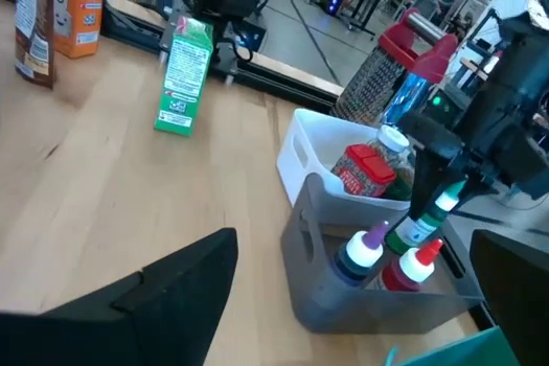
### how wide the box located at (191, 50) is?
about 4.0 centimetres

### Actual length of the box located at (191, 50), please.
about 13.1 centimetres

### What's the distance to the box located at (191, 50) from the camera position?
about 35.9 centimetres

